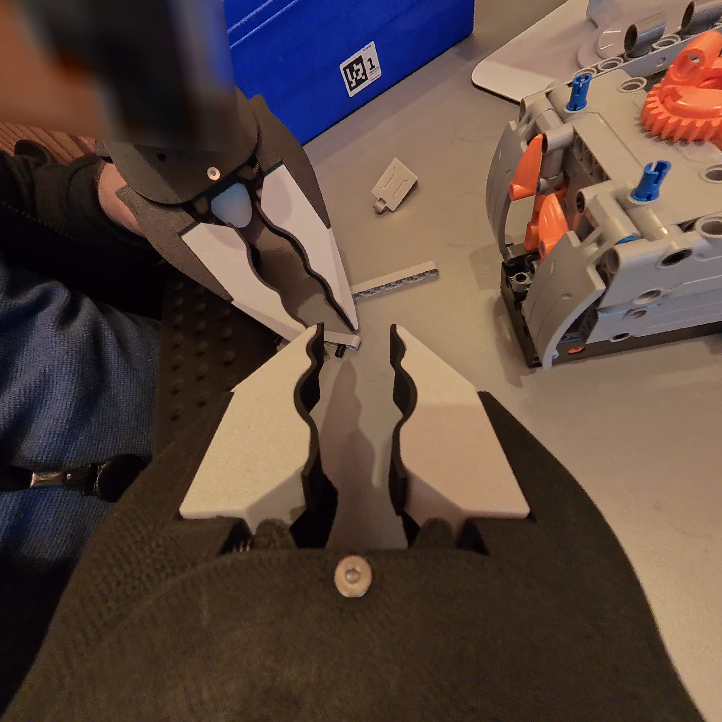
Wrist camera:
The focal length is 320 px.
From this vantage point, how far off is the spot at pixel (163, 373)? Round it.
24cm
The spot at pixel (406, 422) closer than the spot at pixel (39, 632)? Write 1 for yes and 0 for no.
1
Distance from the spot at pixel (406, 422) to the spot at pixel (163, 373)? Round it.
23cm
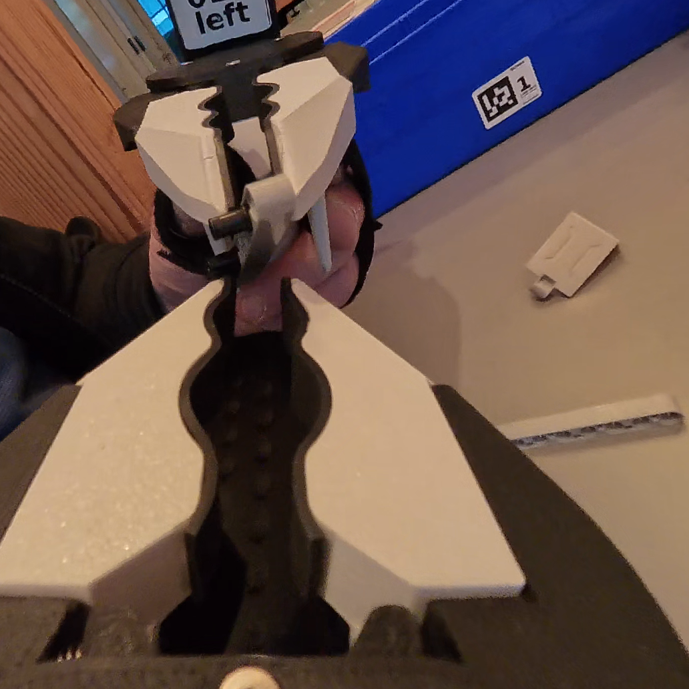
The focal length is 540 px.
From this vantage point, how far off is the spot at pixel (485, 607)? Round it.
7cm
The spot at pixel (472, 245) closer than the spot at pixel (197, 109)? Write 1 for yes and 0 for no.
0
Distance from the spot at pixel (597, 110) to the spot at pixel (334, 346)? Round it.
35cm
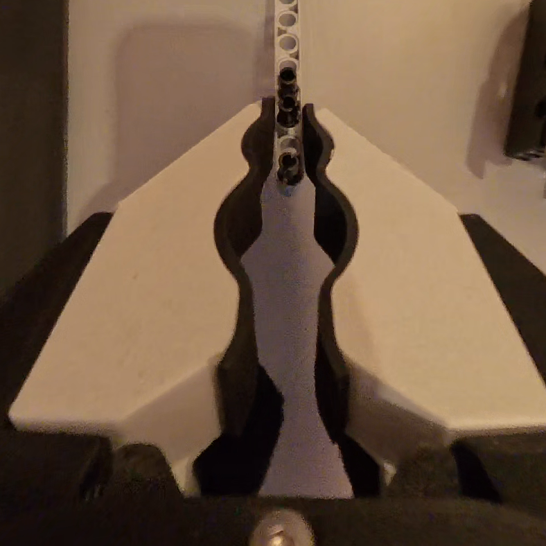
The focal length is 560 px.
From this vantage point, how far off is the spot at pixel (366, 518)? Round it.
6cm
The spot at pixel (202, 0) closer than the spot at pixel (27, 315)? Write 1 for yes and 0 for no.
0
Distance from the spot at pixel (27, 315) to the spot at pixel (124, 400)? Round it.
2cm
